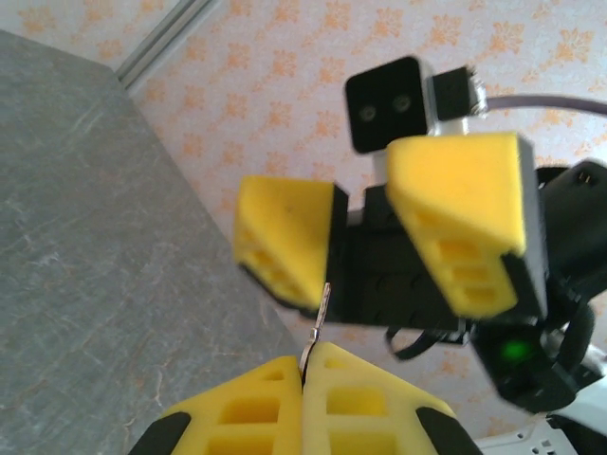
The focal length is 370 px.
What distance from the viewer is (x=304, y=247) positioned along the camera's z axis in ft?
0.49

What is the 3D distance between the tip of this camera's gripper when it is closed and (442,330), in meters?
0.08

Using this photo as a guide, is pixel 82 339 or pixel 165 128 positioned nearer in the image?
pixel 82 339

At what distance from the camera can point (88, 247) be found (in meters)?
0.45

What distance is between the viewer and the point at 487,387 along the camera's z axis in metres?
0.67

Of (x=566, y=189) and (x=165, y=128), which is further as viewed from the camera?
(x=165, y=128)

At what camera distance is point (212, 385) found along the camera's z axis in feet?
1.59

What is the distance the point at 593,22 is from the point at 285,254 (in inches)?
26.58

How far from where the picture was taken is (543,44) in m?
0.57

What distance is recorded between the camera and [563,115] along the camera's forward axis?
57.1 centimetres

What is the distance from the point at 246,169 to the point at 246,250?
62.3 cm

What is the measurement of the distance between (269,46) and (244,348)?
1.777 feet

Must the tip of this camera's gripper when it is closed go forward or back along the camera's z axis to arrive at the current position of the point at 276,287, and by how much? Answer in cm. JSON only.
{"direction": "forward", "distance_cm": 6.3}

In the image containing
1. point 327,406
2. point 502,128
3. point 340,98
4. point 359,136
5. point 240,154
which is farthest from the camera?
point 240,154

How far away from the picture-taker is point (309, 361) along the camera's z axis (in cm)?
8.4

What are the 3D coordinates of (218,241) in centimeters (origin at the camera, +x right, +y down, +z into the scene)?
(-15.1, 2.4, 70.1)

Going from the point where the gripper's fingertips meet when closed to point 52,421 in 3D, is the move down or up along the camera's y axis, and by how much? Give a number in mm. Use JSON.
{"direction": "down", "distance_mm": 129}

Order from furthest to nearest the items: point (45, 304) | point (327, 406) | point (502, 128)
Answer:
point (502, 128)
point (45, 304)
point (327, 406)

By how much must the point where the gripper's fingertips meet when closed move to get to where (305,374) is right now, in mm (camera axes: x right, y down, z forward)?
(0, -4, -16)

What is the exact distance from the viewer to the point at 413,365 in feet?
2.31

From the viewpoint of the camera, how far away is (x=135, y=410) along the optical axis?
37.8cm

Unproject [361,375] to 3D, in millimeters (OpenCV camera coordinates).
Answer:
(13, 30, 76)

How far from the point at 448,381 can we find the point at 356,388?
2.359 feet

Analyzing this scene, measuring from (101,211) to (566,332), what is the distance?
1.691 feet

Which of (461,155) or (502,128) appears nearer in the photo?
(461,155)

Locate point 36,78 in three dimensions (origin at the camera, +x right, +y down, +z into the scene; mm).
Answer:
(-387, -222, 545)

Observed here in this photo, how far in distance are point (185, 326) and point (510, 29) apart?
0.66 m
